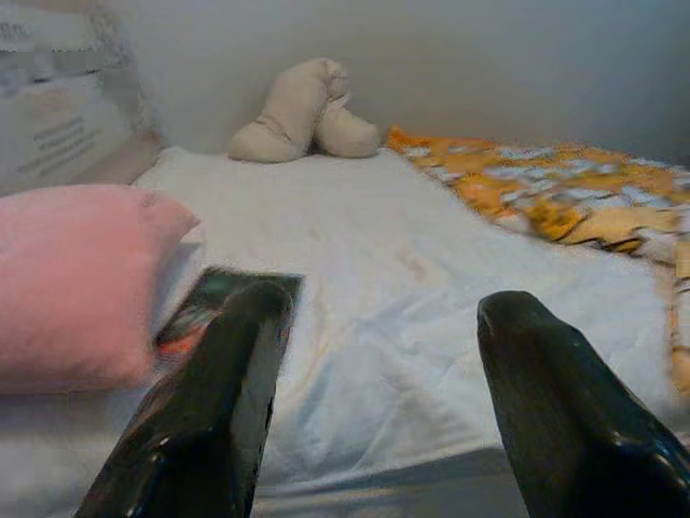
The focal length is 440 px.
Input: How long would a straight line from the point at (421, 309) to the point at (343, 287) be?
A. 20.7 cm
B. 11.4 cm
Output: B
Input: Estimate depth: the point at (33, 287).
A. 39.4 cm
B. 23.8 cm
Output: A
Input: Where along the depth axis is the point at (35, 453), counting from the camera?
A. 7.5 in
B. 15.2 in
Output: B
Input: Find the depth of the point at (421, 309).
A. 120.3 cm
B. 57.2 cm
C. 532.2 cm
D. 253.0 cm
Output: B
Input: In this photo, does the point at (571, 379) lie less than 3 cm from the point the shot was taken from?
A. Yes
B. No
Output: B
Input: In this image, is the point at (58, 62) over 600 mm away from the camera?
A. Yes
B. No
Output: A
